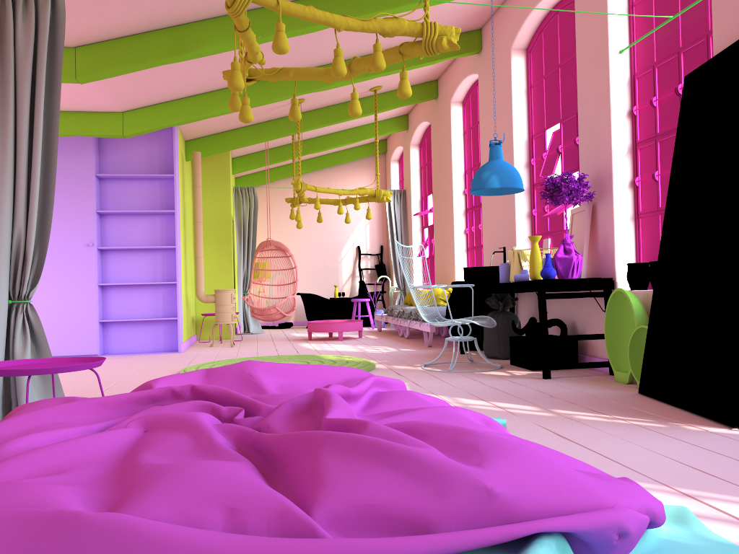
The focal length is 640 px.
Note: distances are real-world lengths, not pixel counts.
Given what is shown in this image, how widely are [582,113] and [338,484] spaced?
5.36 meters

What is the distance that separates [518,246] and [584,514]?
6.24 m

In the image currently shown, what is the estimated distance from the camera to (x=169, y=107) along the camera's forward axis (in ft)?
25.0

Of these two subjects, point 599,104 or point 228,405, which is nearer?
point 228,405

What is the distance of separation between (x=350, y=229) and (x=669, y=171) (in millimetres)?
9732

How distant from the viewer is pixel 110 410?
205 centimetres

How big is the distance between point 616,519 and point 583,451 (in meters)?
1.61

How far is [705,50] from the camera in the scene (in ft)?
14.9

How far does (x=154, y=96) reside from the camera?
731 cm

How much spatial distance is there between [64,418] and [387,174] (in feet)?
41.7

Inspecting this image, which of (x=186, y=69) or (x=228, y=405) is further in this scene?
(x=186, y=69)

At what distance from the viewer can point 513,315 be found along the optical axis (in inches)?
267

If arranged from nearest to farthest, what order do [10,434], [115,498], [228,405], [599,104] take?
1. [115,498]
2. [10,434]
3. [228,405]
4. [599,104]

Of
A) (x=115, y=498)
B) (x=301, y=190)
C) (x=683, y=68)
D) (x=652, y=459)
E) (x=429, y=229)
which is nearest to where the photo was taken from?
(x=115, y=498)

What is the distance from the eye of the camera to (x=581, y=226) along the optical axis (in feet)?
19.0

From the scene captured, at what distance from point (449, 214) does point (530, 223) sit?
8.29 feet

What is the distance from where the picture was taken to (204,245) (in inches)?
417

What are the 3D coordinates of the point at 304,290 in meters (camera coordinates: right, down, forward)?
(-1.44, 0.13, 14.11)

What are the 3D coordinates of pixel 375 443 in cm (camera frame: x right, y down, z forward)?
(1, 34, 136)

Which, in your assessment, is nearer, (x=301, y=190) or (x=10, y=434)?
(x=10, y=434)

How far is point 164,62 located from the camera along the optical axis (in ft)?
18.8

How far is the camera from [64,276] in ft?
26.7

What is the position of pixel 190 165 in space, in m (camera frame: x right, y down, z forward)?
(-2.89, -1.92, 10.33)
